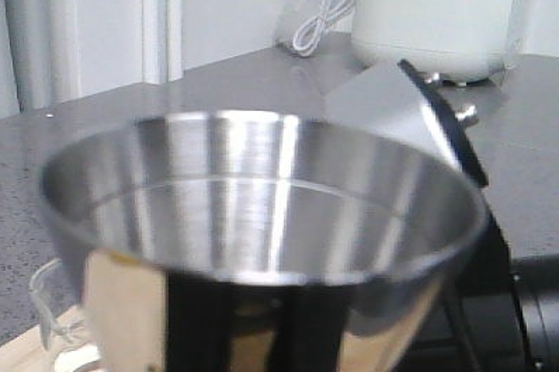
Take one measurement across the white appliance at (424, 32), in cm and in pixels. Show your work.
Physical size ≈ 21.2 cm
Edges: (351, 32), (521, 32)
Size in the image = 521 - 351 = 170 px
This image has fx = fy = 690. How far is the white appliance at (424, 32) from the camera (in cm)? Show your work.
Distance = focal length × physical size / size in the image = 690 × 21.2 / 170 = 86.0 cm
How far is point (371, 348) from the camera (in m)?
0.071
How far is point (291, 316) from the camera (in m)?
0.063
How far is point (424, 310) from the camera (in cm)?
7.5
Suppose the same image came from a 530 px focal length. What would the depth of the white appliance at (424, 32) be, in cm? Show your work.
Distance = focal length × physical size / size in the image = 530 × 21.2 / 170 = 66.1 cm
